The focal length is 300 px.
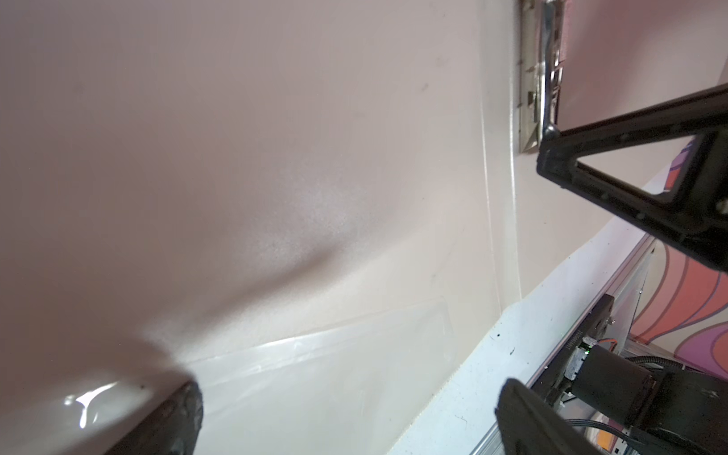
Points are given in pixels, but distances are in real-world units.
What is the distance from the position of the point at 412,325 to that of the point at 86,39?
0.150m

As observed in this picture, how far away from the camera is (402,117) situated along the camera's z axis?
0.359 ft

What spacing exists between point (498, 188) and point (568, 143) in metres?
0.034

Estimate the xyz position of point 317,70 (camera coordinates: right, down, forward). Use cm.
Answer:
(-1.4, -4.2, 8.6)

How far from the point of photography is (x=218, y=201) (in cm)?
8.2

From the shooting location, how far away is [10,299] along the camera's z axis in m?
0.061

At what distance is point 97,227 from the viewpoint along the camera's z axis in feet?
0.220

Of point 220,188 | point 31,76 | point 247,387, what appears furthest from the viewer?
point 247,387

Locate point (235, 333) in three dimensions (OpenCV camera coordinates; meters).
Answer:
(-0.043, 0.033, 0.097)

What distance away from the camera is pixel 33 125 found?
56mm

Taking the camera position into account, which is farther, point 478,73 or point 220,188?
point 478,73

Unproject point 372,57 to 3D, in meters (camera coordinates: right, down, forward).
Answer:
(0.002, -0.050, 0.095)

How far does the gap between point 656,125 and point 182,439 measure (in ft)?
0.674

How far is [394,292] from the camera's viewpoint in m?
0.138

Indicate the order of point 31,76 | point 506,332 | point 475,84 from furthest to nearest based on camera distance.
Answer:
point 506,332
point 475,84
point 31,76

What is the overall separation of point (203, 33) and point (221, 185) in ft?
0.112

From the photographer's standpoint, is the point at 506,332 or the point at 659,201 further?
the point at 506,332

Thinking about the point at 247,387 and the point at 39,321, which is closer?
the point at 39,321

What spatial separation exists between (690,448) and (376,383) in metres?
0.317

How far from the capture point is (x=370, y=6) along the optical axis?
90mm

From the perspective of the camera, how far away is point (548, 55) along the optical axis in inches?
5.68

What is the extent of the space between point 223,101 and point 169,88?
1.2 centimetres

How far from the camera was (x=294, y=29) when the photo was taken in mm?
79
